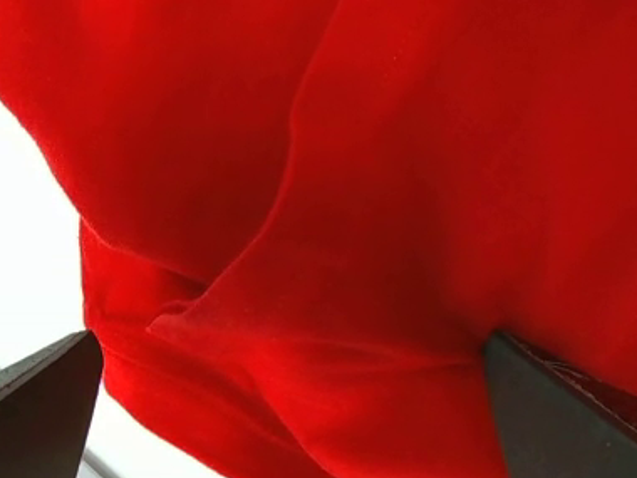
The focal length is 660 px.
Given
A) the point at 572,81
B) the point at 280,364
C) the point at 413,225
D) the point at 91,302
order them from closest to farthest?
the point at 572,81
the point at 413,225
the point at 280,364
the point at 91,302

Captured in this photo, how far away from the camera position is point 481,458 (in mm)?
137

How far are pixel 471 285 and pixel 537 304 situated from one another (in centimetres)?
1.2

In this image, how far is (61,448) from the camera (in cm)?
12.4

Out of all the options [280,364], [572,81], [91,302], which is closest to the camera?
[572,81]

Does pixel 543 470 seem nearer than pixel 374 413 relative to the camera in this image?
Yes

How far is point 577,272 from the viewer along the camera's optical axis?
0.117m

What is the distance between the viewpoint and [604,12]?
0.326 feet

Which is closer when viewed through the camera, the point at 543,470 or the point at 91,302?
the point at 543,470

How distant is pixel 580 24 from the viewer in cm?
10.1

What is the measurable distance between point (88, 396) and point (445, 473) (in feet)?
0.260

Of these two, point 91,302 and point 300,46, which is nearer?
point 300,46

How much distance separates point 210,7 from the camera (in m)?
0.127

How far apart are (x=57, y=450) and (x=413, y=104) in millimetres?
92

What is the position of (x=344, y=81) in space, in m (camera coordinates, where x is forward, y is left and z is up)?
(0.118, -0.004, 0.028)

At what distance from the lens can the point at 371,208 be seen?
0.418 ft

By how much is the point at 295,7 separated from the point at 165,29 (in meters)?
0.028

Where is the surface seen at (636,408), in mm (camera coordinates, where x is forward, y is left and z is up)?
(98, -47, -25)

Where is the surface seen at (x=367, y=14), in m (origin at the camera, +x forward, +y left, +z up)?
(0.111, -0.008, 0.037)

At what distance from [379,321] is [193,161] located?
52 millimetres

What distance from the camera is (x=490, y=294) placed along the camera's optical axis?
0.127 meters

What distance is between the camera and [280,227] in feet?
0.432

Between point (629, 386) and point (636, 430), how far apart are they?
32 mm
